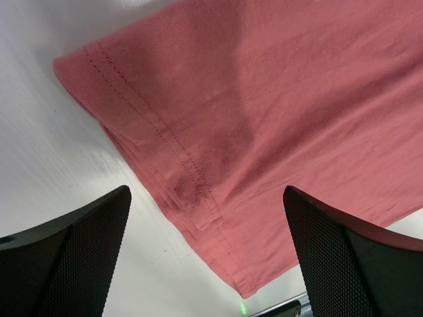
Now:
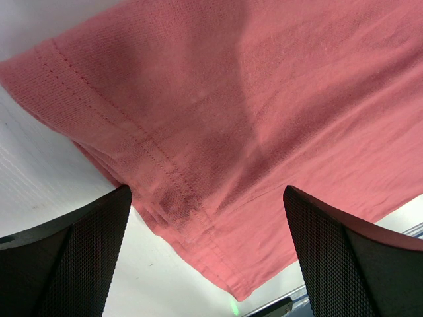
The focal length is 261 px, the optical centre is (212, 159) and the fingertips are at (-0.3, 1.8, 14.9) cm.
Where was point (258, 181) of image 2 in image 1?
[264, 176]
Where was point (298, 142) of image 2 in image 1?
[302, 141]
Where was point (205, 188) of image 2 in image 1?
[215, 178]
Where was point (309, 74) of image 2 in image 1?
[313, 79]
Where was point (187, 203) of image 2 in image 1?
[198, 191]
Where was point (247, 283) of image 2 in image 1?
[252, 280]
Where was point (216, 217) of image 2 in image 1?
[224, 207]
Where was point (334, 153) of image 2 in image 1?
[338, 154]
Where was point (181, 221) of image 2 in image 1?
[192, 206]
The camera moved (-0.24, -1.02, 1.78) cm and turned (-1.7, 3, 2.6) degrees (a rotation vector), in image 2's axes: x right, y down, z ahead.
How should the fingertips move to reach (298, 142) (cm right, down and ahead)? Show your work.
In image 1: (302, 141)
Lens distortion: small
Corrected for the turn = (302, 141) rotated by (1.7, -3, -2.6) degrees = (286, 130)
Disparity in x = 286 - 298 = -12 px
Pixels from centre = 286 - 212 = 74 px
Depth = (focal length × move right - pixels from centre × move ahead) / disparity = (261 × (-0.24) - 74 × 1.78) / (-12) = (-62.64 - 131.72) / (-12) = -194.36 / (-12) = 16.2 cm
Right of the camera = (x - centre x) × depth / focal length = (298 - 212) × 16.2 / 261 = 5.3 cm
Down from the camera = (y - centre y) × depth / focal length = (142 - 159) × 16.2 / 261 = -1.1 cm
From the fingertips = (right, down, depth) - fingertips = (5.3, -1.1, 16.2) - (-0.3, 1.8, 14.9) = (5.6, -2.9, 1.3) cm
Would the fingertips close on that exact spot? no
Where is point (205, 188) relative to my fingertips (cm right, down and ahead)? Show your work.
In image 1: (215, 178)
Lens distortion: small
Corrected for the turn = (215, 178) rotated by (1.7, -3, -2.6) degrees = (202, 170)
Disparity in y = 170 - 188 = -18 px
Pixels from centre = 170 - 159 = 11 px
Depth = (focal length × move down - pixels from centre × move ahead) / disparity = (261 × (-1.02) - 11 × 1.78) / (-18) = (-266.22 - 19.58) / (-18) = -285.8 / (-18) = 15.9 cm
Right of the camera = (x - centre x) × depth / focal length = (205 - 212) × 15.9 / 261 = -0.4 cm
Down from the camera = (y - centre y) × depth / focal length = (188 - 159) × 15.9 / 261 = 1.8 cm
From the fingertips = (right, down, depth) - fingertips = (-0.4, 1.8, 15.9) - (-0.3, 1.8, 14.9) = (-0.1, 0.0, 1.0) cm
Would the fingertips close on that exact spot? maybe
